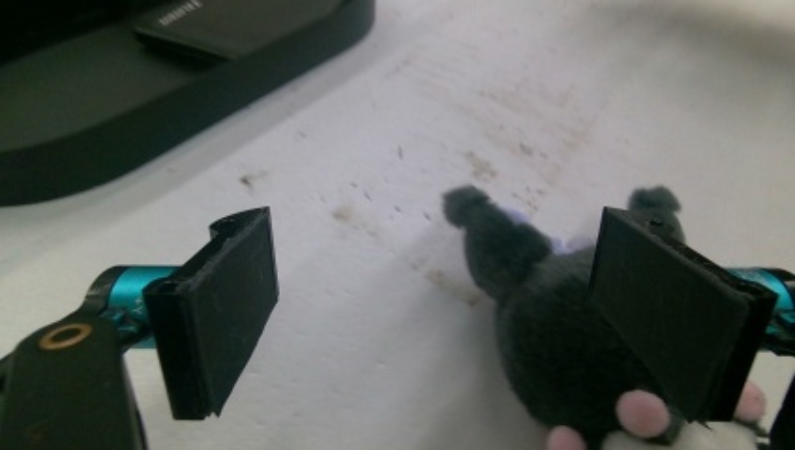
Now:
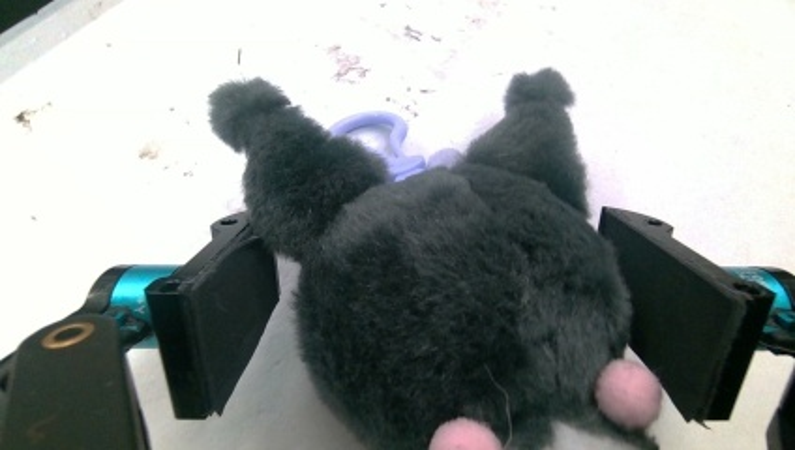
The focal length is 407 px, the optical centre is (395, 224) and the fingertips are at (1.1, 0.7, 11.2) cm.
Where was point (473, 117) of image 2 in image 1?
[578, 213]
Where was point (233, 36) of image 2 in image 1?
[394, 138]
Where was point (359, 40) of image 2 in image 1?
[487, 150]
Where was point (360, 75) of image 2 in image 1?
[492, 176]
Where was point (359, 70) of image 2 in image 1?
[490, 172]
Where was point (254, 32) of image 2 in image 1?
[409, 136]
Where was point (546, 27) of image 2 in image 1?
[622, 154]
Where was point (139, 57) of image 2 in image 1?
[325, 145]
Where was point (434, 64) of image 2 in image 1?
[544, 173]
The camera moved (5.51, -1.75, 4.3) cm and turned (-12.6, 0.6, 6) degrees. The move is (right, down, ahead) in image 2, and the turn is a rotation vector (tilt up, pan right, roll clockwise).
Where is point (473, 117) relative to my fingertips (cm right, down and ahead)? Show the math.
Match in image 1: (578, 213)
Lens distortion: small
With the camera's turn undone = (578, 213) rotated by (12.6, -0.6, -6) degrees = (572, 102)
Parallax in x = 572 − 473 = 99 px
Pixels from centre = 572 − 395 = 177 px
Depth = (focal length × move right − pixels from centre × move ahead) ÷ parallax = (407 × 5.51 − 177 × 4.3) ÷ 99 = (2242.57 − 761.1) ÷ 99 = 1481.47 ÷ 99 = 15.0 cm
Right of the camera = (x − centre x) × depth ÷ focal length = (473 − 395) × 15.0 ÷ 407 = 2.9 cm
Down from the camera = (y − centre y) × depth ÷ focal length = (117 − 224) × 15.0 ÷ 407 = -3.9 cm
From the fingertips = (right, down, depth) − fingertips = (2.9, -3.9, 15.0) − (1.1, 0.7, 11.2) = (1.8, -4.6, 3.8) cm
If I closed now, would that point be between the fingertips? no
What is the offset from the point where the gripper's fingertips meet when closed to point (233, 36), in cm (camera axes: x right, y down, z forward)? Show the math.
Match in image 1: (394, 138)
Lens distortion: small
With the camera's turn undone = (394, 138) rotated by (12.6, -0.6, -6) degrees = (375, 39)
Parallax in x = 375 − 233 = 142 px
Pixels from centre = 375 − 395 = -20 px
Depth = (focal length × move right − pixels from centre × move ahead) ÷ parallax = (407 × 5.51 − (-20) × 4.3) ÷ 142 = (2242.57 − (-86)) ÷ 142 = 2328.57 ÷ 142 = 16.4 cm
Right of the camera = (x − centre x) × depth ÷ focal length = (233 − 395) × 16.4 ÷ 407 = -6.5 cm
Down from the camera = (y − centre y) × depth ÷ focal length = (36 − 224) × 16.4 ÷ 407 = -7.6 cm
From the fingertips = (right, down, depth) − fingertips = (-6.5, -7.6, 16.4) − (1.1, 0.7, 11.2) = (-7.6, -8.3, 5.2) cm
If I closed now, would that point be between the fingertips? no
